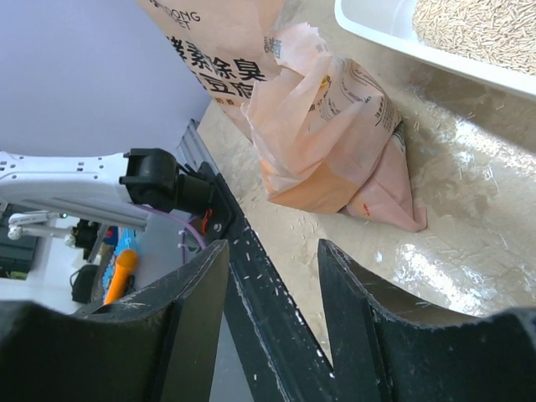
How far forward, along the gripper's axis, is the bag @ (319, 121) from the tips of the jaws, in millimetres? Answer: 103 mm.
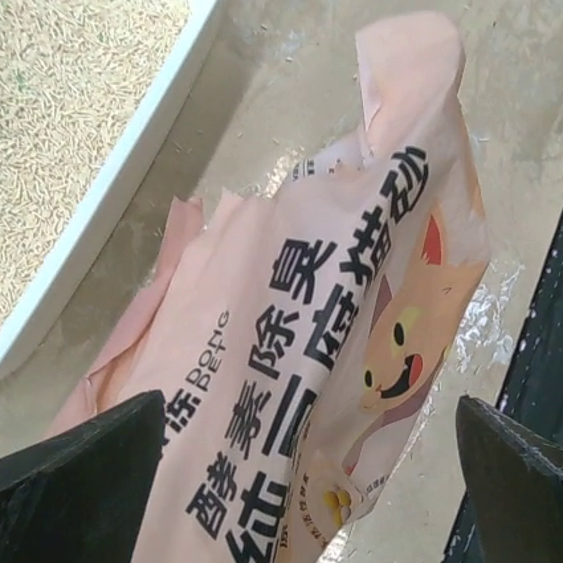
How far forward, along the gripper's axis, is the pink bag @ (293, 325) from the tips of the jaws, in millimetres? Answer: 29 mm.
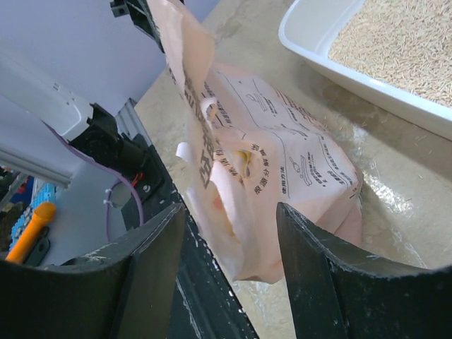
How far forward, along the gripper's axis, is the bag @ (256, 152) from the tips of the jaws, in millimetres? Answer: 37 mm.
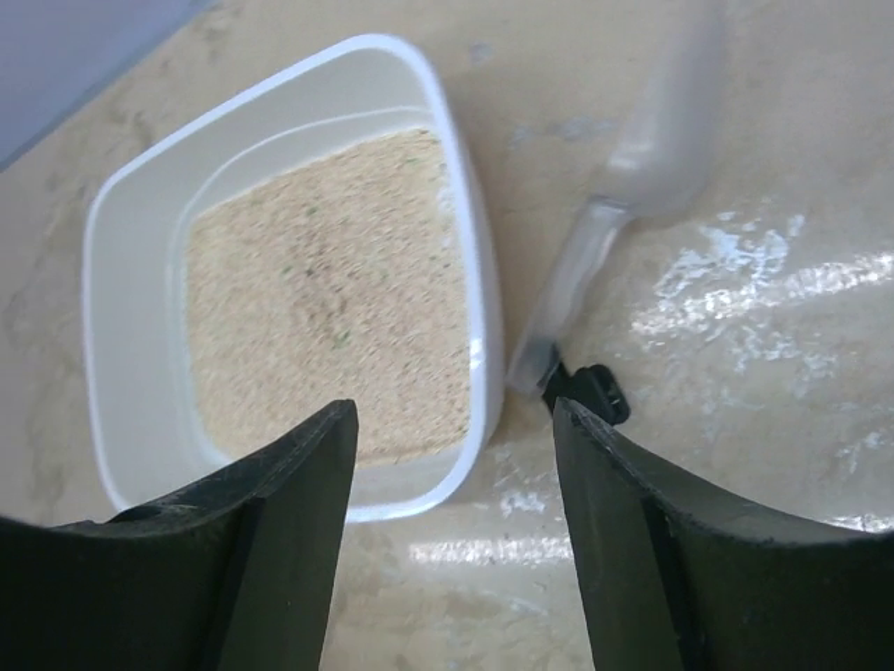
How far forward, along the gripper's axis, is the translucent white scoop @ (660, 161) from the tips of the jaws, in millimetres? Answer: 161 mm.
